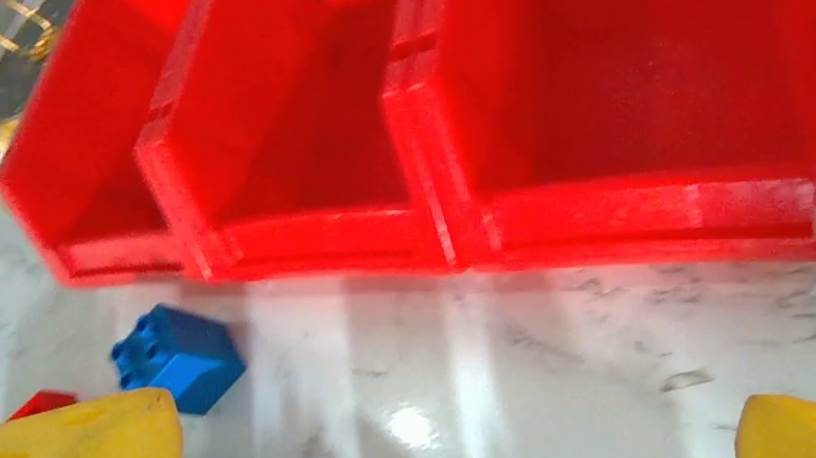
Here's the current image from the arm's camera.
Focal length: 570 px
(1) Want the bins at (629, 221) closer to the image centre? Push it from which side, right or left?
Solution: Right.
(2) For the blue brick at (175, 355) to come late in a sideways sweep across the picture, which side should the sweep start on, left or right?
Solution: Right.
